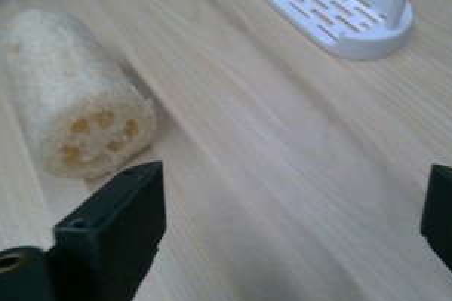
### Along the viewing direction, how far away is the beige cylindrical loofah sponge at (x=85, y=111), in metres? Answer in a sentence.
Relative to the camera, the beige cylindrical loofah sponge at (x=85, y=111) sits at a depth of 0.124 metres.

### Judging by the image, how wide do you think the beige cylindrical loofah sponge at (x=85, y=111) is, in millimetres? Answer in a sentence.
The physical width of the beige cylindrical loofah sponge at (x=85, y=111) comes out to 48 millimetres.

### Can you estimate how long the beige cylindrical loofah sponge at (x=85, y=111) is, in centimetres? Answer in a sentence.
The true length of the beige cylindrical loofah sponge at (x=85, y=111), not its pixel size, is 8.4 centimetres.

